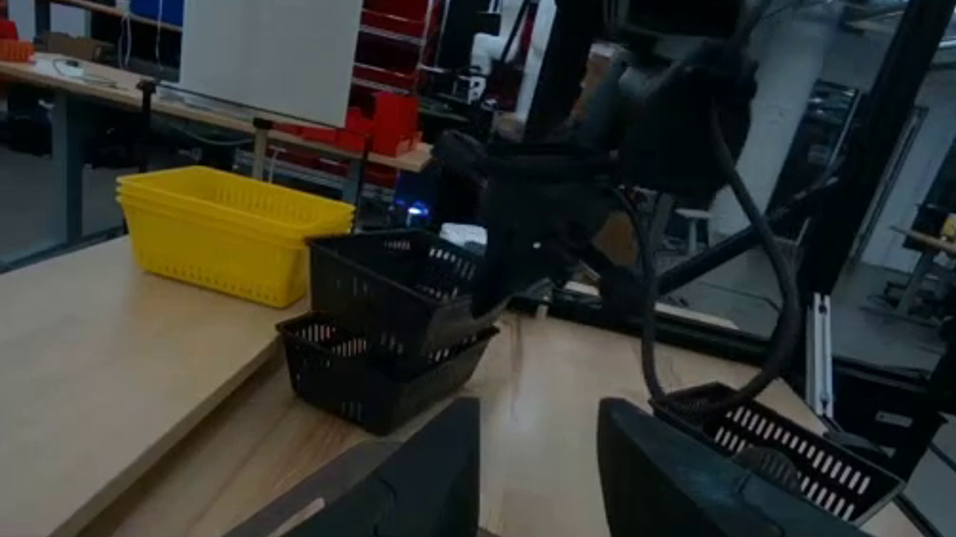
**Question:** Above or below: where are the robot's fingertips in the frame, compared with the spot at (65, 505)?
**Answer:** The robot's fingertips appear above the spot at (65, 505) in the frame.

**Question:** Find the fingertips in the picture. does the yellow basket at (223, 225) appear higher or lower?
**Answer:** The yellow basket at (223, 225) is higher in the picture.

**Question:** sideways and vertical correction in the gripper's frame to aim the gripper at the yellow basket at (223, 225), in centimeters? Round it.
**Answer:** Move 21cm left and 3cm down.

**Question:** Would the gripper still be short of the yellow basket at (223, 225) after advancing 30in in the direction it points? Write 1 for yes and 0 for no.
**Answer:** 0

